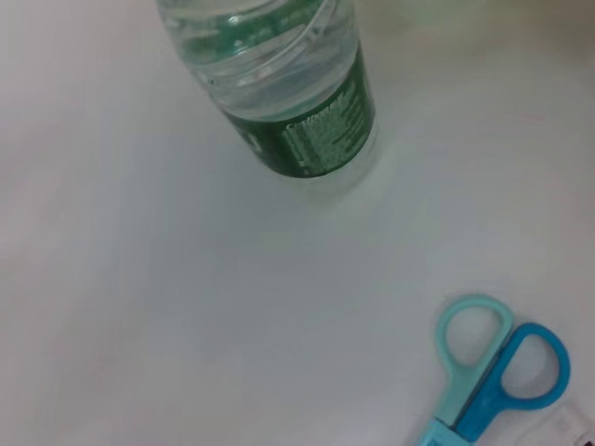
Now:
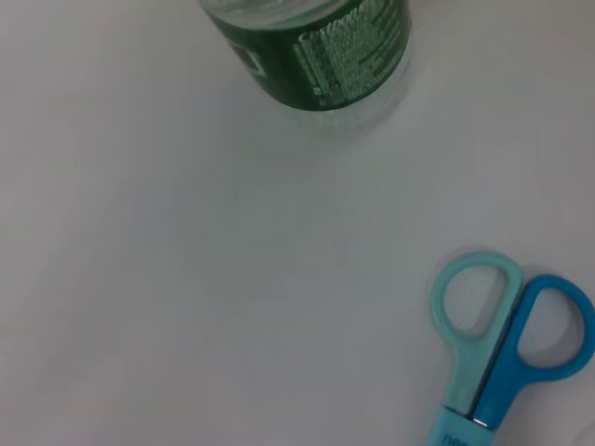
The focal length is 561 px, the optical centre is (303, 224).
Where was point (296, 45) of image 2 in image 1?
[284, 131]
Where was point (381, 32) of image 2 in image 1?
[348, 121]
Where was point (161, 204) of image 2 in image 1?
[176, 254]
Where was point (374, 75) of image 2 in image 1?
[345, 151]
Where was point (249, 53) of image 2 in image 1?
[250, 136]
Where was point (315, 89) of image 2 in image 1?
[300, 162]
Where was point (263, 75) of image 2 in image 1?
[260, 152]
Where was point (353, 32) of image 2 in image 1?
[327, 123]
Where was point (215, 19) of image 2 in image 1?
[225, 112]
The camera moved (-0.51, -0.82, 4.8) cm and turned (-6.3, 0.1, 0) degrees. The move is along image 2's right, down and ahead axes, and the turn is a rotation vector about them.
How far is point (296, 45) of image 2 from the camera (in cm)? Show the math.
Same point in image 1: (284, 131)
Lens distortion: small
Without the rotation = (284, 131) rotated by (6.3, -0.1, 0) degrees = (283, 66)
Disparity in y = 66 - 45 = 21 px
Pixels from centre = 66 - 224 = -158 px
Depth = (focal length * move down - pixels from centre * move ahead) / disparity = (561 * (-0.82) - (-158) * 4.8) / 21 = (-460.02 - (-758.4)) / 21 = 298.38 / 21 = 14.2 cm
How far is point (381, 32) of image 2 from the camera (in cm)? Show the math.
Same point in image 1: (348, 121)
Lens distortion: small
Without the rotation = (348, 121) rotated by (6.3, -0.1, 0) degrees = (348, 56)
Disparity in x = 348 - 381 = -33 px
Pixels from centre = 348 - 303 = 45 px
Depth = (focal length * move right - pixels from centre * move ahead) / disparity = (561 * (-0.51) - 45 * 4.8) / (-33) = (-286.11 - 216) / (-33) = -502.11 / (-33) = 15.2 cm
